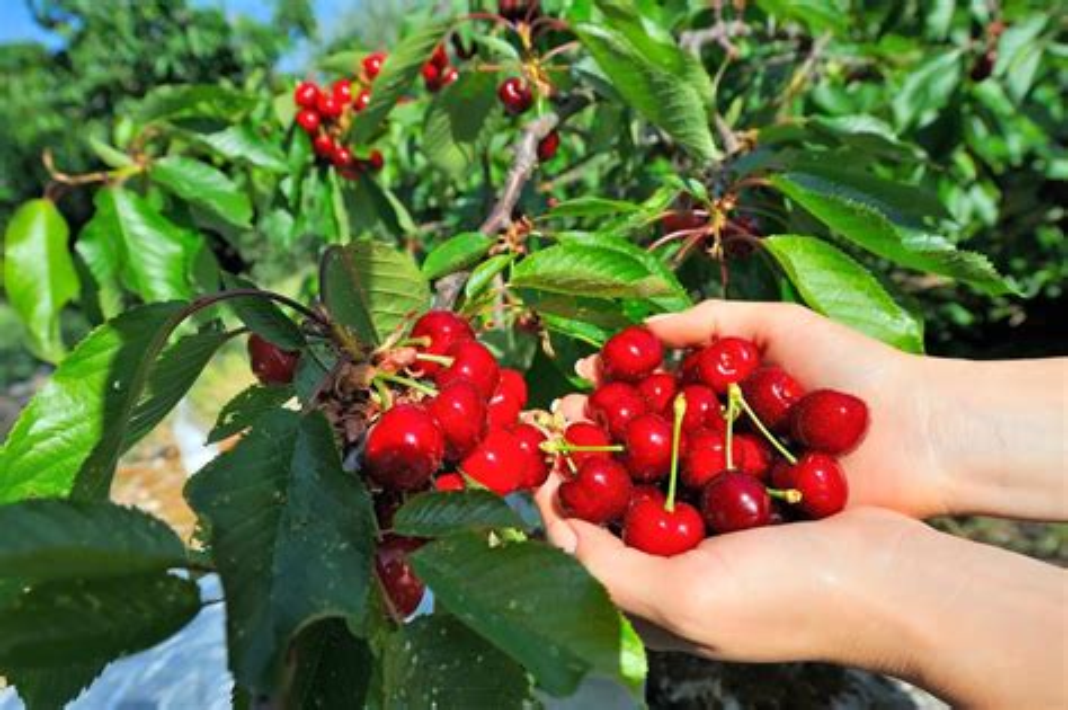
### Work out how far the cluster of red cherries at (704, 445) is from the camera's viewpoint. (Unit: centimetres)
about 43.5 centimetres

### How far back from the lens is the cherry at (404, 447)? (Unit: centimetres)
about 33.1 centimetres

### What's nearer the camera in this picture, the red cherry at (399, 573) or the cherry stem at (674, 451)?
the red cherry

### Which is farther from the spot the photo was taken from, the surface at (147, 587) or the surface at (861, 553)?
the surface at (861, 553)

### Checking: how far is the surface at (530, 580) from my camera right now? (Unit: centimetres)
about 28.3 centimetres

